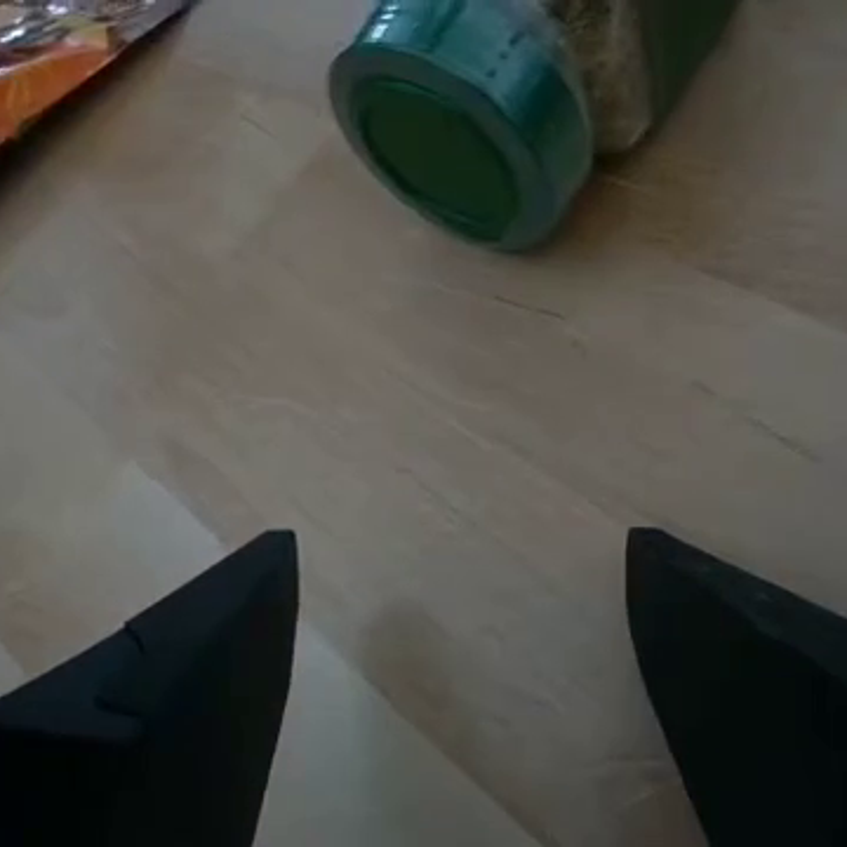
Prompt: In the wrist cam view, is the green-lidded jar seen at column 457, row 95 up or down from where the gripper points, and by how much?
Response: 0.062 m up

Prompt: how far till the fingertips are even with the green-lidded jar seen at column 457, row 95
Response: around 0.026 m

